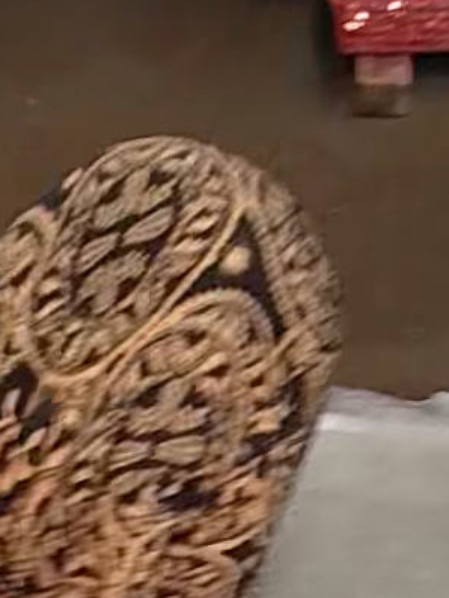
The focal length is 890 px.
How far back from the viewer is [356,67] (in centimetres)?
143.0

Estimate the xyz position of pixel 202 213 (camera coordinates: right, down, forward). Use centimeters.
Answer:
(-0.7, -2.5, 27.4)

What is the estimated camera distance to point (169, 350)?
268mm

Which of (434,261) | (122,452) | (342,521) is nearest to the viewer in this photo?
(122,452)

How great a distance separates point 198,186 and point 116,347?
55 millimetres

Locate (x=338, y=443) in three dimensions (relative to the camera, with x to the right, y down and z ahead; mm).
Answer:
(92, 117, 718)

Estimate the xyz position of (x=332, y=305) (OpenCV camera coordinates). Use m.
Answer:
(0.035, 0.003, 0.298)

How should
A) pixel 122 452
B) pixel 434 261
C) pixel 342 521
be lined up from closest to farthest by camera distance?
pixel 122 452 → pixel 342 521 → pixel 434 261

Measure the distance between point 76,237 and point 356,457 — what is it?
47.5 cm

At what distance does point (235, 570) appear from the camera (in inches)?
11.97

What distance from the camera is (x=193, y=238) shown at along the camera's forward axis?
27.2 cm

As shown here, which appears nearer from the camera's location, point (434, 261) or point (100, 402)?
point (100, 402)

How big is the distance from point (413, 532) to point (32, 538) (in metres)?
0.447

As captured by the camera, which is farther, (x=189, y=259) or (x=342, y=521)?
(x=342, y=521)

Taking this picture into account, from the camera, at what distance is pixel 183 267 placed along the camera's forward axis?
0.270m

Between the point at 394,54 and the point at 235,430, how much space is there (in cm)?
123.3

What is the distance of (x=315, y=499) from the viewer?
0.670m

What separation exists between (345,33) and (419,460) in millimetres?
866

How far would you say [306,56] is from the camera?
1518 millimetres

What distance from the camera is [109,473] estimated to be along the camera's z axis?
26.8 cm

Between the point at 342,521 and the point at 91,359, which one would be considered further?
the point at 342,521

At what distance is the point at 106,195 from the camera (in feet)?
0.937

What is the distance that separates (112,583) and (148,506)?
0.029 meters
